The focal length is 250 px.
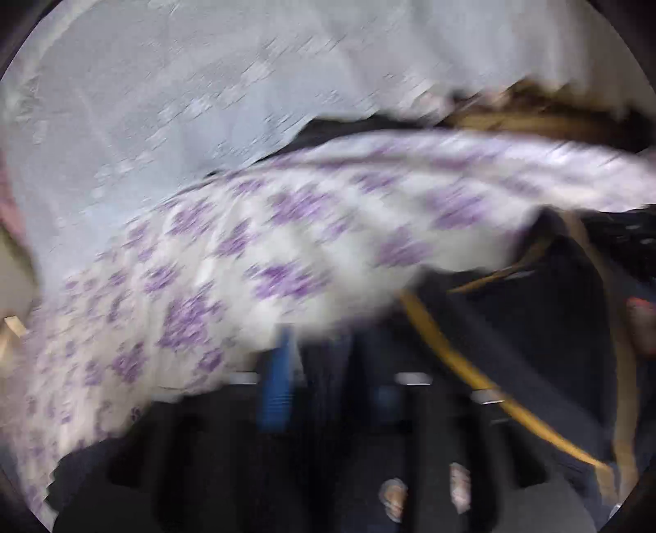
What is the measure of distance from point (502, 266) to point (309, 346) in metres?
0.147

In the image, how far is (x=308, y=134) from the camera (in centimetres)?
39.5

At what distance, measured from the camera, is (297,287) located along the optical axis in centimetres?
17.4

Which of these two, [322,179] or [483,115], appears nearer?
[322,179]

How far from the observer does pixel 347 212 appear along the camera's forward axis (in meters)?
0.219

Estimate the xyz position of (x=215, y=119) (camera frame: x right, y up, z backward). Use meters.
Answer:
(-0.190, 0.261, -0.353)

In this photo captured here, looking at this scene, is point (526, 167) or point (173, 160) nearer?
point (526, 167)

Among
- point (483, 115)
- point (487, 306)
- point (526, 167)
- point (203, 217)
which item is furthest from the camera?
point (483, 115)

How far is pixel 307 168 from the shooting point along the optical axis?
283 millimetres

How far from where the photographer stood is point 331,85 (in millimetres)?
339

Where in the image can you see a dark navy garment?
(513, 336)

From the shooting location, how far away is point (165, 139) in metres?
0.354

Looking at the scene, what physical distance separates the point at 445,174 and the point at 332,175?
12.2 cm

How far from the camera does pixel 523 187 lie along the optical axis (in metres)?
0.181

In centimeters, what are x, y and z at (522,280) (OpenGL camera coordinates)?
(13.6, -0.7, -13.3)

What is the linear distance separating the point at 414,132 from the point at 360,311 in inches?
10.13

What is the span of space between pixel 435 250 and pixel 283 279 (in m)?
0.114

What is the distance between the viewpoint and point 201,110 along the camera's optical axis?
0.335m
